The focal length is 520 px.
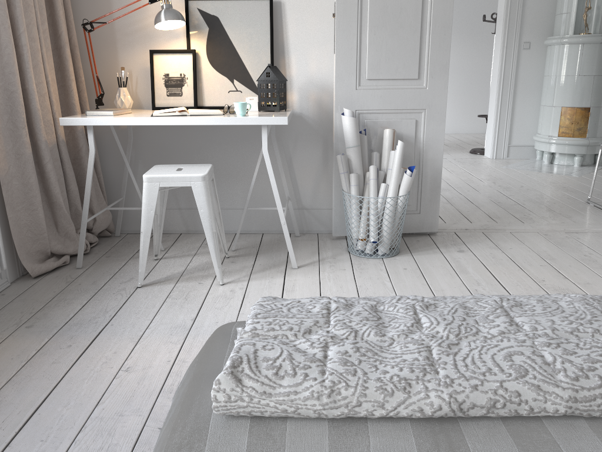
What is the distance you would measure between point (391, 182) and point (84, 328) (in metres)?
1.68

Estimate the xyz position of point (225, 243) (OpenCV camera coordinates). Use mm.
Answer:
(-413, 105, 2851)

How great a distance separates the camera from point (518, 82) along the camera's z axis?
5953 mm

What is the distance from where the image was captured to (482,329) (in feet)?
2.54

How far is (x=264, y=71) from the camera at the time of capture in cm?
275

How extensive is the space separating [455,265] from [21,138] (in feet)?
7.31

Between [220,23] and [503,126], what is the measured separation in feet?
13.9

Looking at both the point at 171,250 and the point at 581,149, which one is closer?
the point at 171,250

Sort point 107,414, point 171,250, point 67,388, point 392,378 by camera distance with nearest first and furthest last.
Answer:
point 392,378 < point 107,414 < point 67,388 < point 171,250

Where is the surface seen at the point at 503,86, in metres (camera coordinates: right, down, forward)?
(2.32, -1.57, 5.96)

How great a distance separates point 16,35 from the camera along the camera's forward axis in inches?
93.9

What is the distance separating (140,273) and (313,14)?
172 cm

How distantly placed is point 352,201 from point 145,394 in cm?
153

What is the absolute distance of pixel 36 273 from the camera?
8.50ft

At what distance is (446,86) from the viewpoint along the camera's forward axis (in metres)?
3.01

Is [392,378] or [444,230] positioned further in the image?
[444,230]

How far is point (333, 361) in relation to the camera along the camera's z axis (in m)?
0.70

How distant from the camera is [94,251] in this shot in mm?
3005

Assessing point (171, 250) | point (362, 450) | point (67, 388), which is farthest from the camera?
point (171, 250)

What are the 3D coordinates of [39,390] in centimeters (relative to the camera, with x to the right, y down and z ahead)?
(-84, 53, 167)

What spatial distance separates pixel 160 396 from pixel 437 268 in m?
1.60

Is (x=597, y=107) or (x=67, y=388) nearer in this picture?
(x=67, y=388)

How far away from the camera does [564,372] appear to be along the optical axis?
654mm
